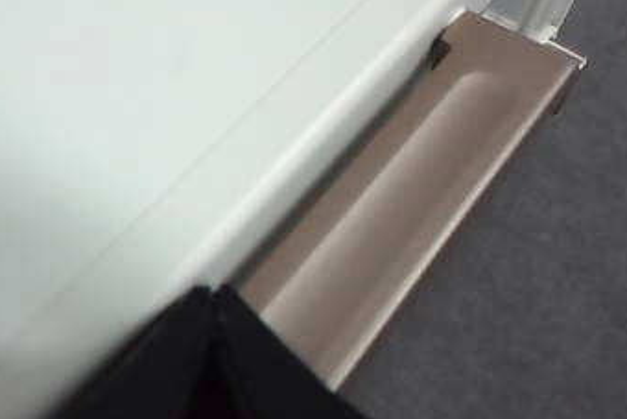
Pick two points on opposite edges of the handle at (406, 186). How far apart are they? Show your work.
True size ~ 2.3 cm
Edges: (362, 152), (457, 225)
Apparent size = sqrt((457 - 362)**2 + (225 - 152)**2) = 120 px
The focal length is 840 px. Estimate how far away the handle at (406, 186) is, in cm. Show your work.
Depth = focal length * true size / apparent size = 840 * 2.3 / 120 = 16.1 cm
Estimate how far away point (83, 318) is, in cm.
12.7
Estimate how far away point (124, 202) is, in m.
0.139
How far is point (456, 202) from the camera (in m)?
0.159
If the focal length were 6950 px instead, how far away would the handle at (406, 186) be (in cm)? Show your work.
Depth = focal length * true size / apparent size = 6950 * 2.3 / 120 = 133.2 cm
